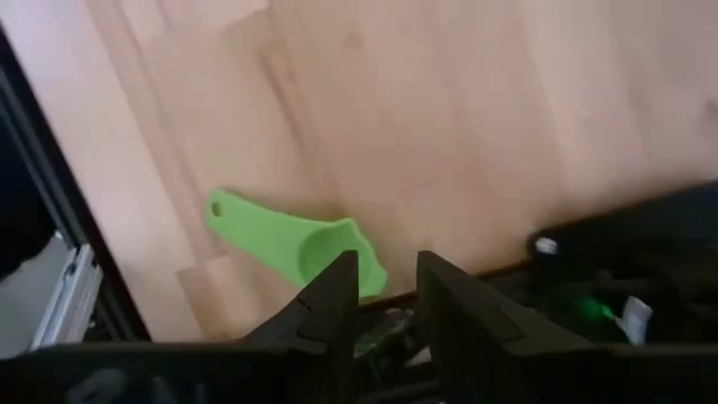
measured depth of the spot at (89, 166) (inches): 10.0
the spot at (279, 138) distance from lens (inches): 9.1
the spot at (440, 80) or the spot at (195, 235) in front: spot at (440, 80)
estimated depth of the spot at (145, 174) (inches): 9.8
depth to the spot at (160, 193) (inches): 9.8
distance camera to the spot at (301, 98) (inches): 8.9
